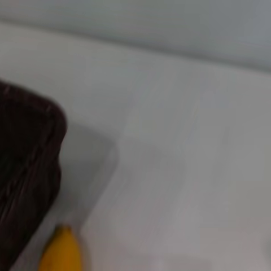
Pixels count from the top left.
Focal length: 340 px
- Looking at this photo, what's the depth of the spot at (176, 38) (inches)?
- 20.8 in
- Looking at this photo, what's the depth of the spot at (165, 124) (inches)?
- 18.1 in
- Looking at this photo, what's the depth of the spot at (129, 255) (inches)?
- 13.9 in
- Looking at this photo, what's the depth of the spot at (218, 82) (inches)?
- 20.1 in
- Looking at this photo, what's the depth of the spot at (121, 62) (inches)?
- 21.2 in
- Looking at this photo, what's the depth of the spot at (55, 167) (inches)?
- 13.3 in
